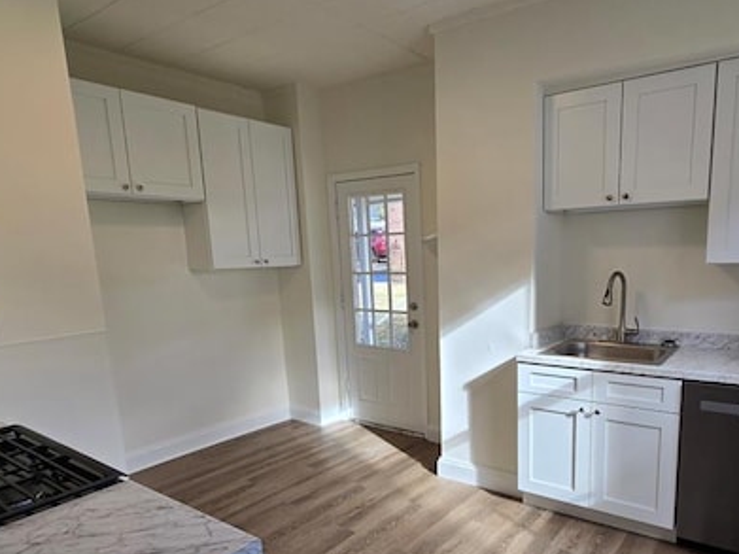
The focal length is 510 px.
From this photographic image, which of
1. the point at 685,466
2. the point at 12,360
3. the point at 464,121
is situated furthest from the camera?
the point at 464,121

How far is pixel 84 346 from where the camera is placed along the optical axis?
107 inches

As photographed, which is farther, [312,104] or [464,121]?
[312,104]

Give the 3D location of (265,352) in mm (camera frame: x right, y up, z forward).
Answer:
(-833, -665, 4504)

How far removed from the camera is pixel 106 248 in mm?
3680

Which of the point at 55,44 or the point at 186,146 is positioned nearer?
the point at 55,44

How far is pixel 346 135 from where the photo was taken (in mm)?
4255

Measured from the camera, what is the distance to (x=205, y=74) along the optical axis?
417cm

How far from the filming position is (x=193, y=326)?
4084 millimetres

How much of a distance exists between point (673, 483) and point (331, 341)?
115 inches

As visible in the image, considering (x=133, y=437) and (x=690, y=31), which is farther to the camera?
(x=133, y=437)

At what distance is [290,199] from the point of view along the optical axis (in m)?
4.31

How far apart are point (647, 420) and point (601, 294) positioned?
885 millimetres

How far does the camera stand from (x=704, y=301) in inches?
96.9

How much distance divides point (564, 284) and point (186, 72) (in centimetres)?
304

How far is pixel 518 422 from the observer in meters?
2.66

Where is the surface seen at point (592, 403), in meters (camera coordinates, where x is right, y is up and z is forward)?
(1.10, -0.63, 2.34)

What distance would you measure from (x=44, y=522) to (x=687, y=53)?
278 cm

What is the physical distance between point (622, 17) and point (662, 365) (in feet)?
5.38

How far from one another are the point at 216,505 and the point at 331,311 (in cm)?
182

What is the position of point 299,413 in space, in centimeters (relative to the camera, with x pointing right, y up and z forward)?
(-58, -121, 455)

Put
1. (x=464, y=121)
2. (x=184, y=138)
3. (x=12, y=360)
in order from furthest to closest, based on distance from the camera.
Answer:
(x=184, y=138) → (x=464, y=121) → (x=12, y=360)

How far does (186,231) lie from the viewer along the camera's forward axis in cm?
404
